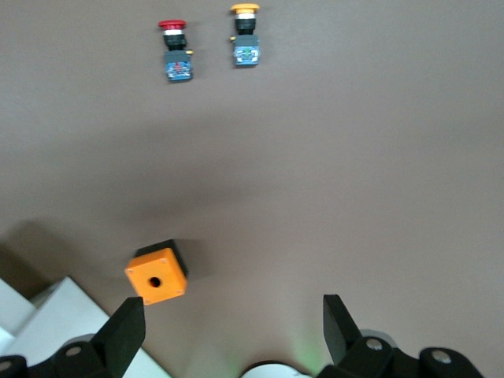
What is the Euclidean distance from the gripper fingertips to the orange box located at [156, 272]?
I estimate 370 millimetres.
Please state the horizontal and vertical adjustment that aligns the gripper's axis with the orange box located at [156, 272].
It's 145 millimetres to the left and 111 millimetres down.
